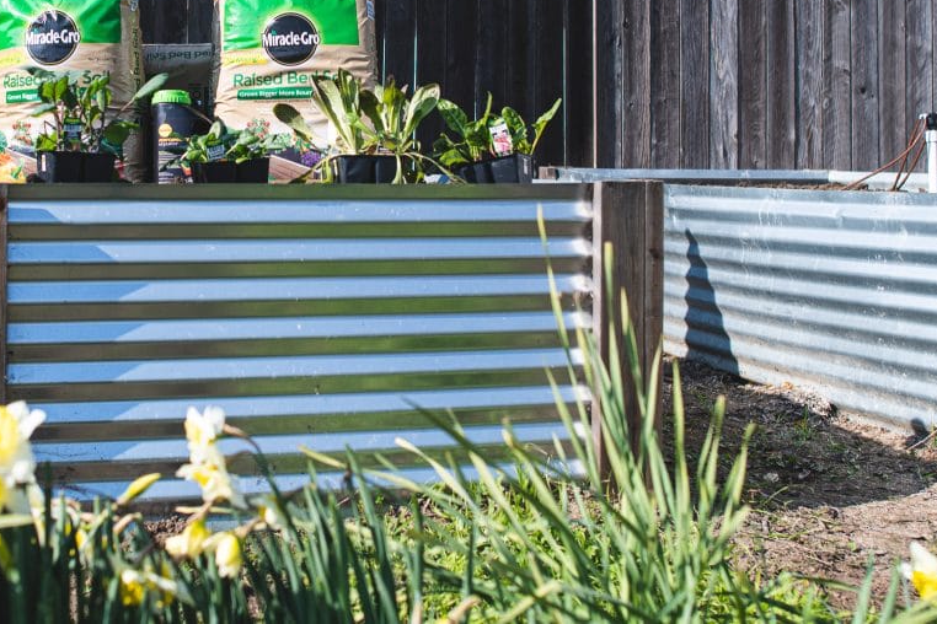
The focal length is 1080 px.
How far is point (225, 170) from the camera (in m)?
1.87
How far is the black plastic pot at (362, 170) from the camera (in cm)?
201.8
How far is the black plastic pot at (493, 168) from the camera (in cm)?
212.3
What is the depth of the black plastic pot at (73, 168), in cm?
178.5
